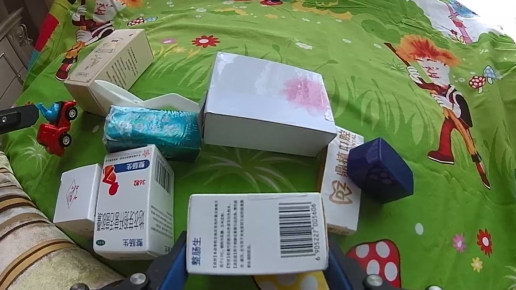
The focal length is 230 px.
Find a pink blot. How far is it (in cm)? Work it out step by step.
Pixel: (307, 93)
Opposite edges: (287, 80), (329, 106)
Size in pixels = sqrt((329 - 287)**2 + (106 - 80)**2) = 49 px
Actual size ~ 3.5 cm
Distance = focal length * actual size / size in pixels = 230 * 3.5 / 49 = 16.4 cm
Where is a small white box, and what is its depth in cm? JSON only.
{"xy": [75, 201], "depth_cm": 10.9}
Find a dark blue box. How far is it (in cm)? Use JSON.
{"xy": [379, 171], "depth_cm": 12.6}
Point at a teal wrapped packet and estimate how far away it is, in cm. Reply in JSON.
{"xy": [151, 131], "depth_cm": 13.4}
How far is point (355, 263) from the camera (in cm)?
8.7
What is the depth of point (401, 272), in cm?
13.0
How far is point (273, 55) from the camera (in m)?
0.23
